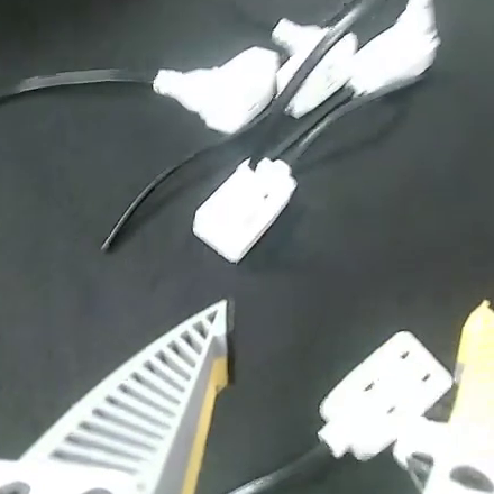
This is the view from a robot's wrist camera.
<question>Is the small white corded socket block located at column 245, row 206 narrow enough for the fingers, given they open to 7 cm?</question>
<answer>Yes.</answer>
<question>The white gripped plug located at column 230, row 93 doesn't move. Which direction in the frame, up or down, does the small white corded socket block located at column 245, row 206 have to travel to reach it?</question>
<answer>Up.</answer>
